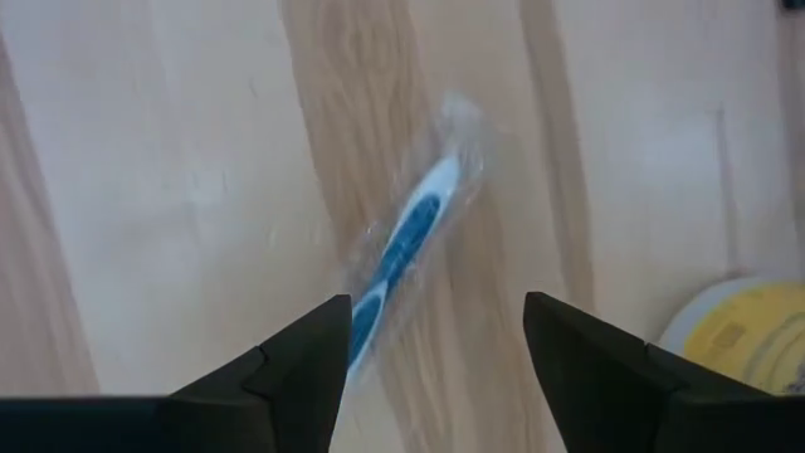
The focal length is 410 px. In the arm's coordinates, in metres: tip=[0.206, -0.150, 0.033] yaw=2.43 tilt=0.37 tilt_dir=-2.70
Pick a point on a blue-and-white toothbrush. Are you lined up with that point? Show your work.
Blue-and-white toothbrush: at (423, 212)
Where the gripper would land: (407, 274)
Offset right in the image ≈ 0.007 m
Offset up in the image ≈ 0.026 m
Image right, in the arm's axes = (cos(yaw), sin(yaw)) = (cos(2.43), sin(2.43)) = (-0.757, 0.653)
Image up, in the arm's axes = (-sin(yaw), cos(yaw)) = (-0.653, -0.757)
Move = offset right × image right + offset up × image up = 0.007 × (-0.757, 0.653) + 0.026 × (-0.653, -0.757) = (-0.022, -0.015) m
New position = tip + move = (0.206, -0.150) + (-0.022, -0.015) = (0.184, -0.165) m
Length of the move = √((-0.022)² + (-0.015)²) = 0.027 m
Lined up (within 0.02 m)? 0.027 ≥ 0.02, so no
